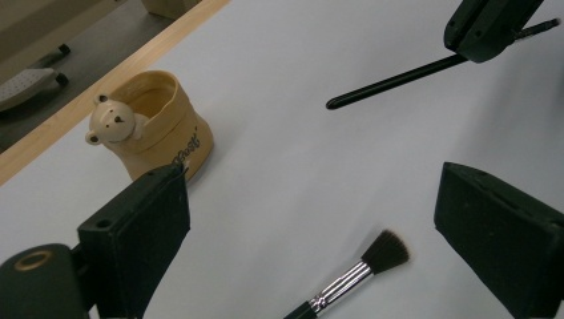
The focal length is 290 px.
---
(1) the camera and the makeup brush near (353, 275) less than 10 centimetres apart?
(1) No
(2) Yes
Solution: (1) No
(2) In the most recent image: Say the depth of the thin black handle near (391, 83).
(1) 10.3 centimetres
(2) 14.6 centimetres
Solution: (2) 14.6 centimetres
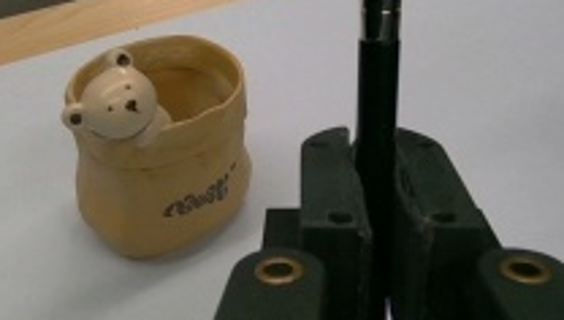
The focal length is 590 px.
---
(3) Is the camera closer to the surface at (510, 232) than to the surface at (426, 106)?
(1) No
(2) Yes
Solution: (2) Yes
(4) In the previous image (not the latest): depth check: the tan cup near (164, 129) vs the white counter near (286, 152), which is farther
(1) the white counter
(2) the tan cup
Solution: (1) the white counter
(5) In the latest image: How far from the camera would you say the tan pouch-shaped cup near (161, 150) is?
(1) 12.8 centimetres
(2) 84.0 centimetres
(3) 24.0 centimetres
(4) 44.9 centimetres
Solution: (3) 24.0 centimetres
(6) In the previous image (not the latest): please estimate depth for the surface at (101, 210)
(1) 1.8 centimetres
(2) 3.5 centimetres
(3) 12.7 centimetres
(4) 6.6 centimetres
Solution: (4) 6.6 centimetres
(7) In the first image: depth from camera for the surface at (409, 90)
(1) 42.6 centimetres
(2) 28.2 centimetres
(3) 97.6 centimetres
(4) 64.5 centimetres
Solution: (2) 28.2 centimetres
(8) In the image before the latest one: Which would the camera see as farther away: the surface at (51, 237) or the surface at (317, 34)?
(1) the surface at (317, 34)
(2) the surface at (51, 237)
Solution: (1) the surface at (317, 34)
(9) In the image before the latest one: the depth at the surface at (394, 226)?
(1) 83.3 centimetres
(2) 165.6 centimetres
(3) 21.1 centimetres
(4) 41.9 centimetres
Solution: (3) 21.1 centimetres
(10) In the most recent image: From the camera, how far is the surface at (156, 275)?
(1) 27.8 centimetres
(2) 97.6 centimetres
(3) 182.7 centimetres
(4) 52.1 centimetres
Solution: (1) 27.8 centimetres
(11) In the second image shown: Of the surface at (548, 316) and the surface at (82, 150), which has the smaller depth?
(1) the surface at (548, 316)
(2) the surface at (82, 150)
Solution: (1) the surface at (548, 316)
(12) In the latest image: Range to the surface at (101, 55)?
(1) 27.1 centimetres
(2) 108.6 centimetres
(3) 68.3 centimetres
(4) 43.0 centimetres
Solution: (1) 27.1 centimetres
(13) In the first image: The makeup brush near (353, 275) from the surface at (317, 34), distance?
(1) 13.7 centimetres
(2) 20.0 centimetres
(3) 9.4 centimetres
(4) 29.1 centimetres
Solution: (4) 29.1 centimetres
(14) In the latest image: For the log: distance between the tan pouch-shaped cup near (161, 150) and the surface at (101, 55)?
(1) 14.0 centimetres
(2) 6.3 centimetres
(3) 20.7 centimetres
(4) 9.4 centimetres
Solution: (2) 6.3 centimetres
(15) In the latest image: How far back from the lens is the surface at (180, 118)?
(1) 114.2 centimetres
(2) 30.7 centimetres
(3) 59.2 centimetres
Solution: (2) 30.7 centimetres
